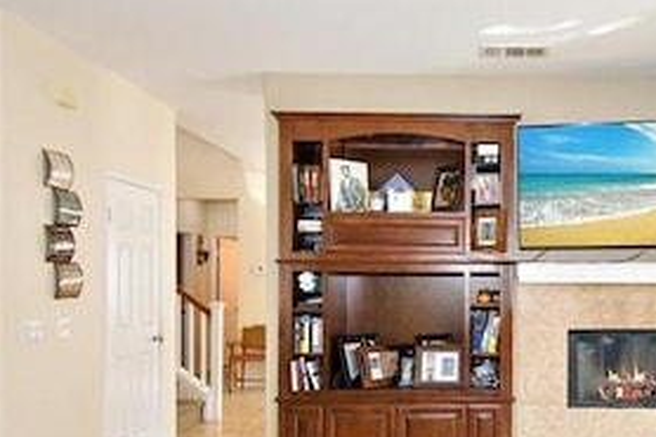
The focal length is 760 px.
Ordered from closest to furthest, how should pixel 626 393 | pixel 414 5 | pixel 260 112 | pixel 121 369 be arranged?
pixel 414 5 < pixel 626 393 < pixel 121 369 < pixel 260 112

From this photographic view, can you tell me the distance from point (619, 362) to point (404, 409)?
1546mm

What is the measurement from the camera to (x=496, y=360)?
202 inches

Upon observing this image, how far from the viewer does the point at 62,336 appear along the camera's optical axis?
5.13 metres

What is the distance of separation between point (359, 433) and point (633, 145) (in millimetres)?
2727

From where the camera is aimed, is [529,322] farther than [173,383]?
No

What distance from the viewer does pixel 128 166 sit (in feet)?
20.1

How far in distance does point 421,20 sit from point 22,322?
2.83 meters

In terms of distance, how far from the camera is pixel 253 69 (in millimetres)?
5585

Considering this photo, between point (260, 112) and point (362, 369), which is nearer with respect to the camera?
point (362, 369)

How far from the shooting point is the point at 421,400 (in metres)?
5.08

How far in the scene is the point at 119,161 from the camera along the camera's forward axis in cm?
599

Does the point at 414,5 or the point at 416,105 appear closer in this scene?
the point at 414,5

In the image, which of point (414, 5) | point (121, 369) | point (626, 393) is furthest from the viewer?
point (121, 369)

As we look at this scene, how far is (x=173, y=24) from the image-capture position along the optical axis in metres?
4.73

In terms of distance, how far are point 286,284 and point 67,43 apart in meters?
1.97

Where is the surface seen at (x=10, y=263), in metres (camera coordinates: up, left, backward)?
(-0.28, 1.70, -4.68)

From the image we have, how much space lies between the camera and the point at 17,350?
4677 millimetres

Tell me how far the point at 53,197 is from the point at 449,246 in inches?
97.2

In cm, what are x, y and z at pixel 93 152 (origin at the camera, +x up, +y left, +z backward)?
(41, 151, -563)

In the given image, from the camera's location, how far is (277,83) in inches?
222

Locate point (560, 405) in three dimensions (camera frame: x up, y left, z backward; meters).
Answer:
(-1.29, -1.61, -5.00)

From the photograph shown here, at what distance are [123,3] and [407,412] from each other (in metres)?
2.94
